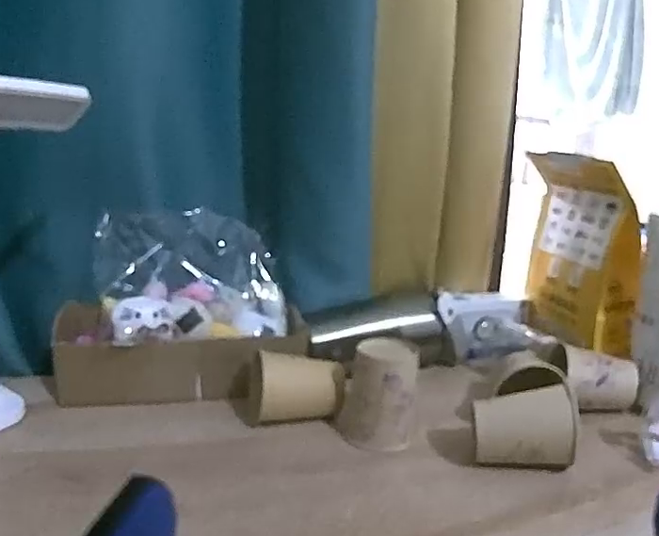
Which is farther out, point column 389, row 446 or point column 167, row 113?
Point column 167, row 113.
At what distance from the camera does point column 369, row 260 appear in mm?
Approximately 662mm.
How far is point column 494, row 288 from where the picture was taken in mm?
Approximately 798mm.
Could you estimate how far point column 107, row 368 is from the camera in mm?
Approximately 527mm.
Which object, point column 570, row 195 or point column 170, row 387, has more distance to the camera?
Point column 570, row 195.
